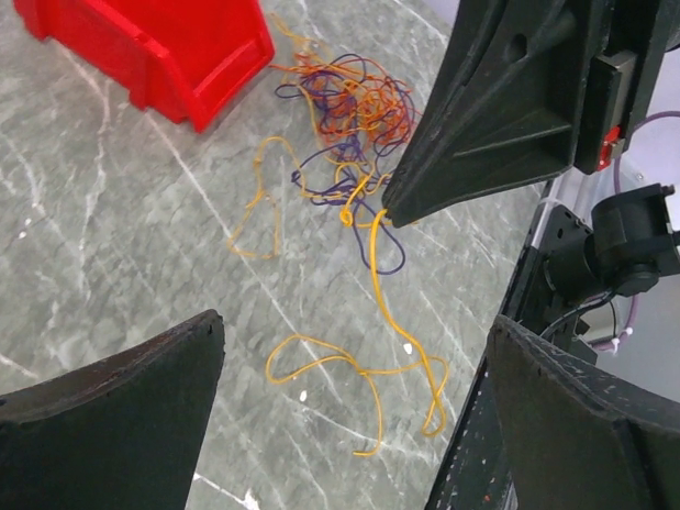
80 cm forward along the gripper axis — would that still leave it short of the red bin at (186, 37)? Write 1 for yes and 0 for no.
0
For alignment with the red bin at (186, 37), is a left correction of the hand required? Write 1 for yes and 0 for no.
1
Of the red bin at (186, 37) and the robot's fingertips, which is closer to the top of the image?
the red bin at (186, 37)
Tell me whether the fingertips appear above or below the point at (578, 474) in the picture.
above
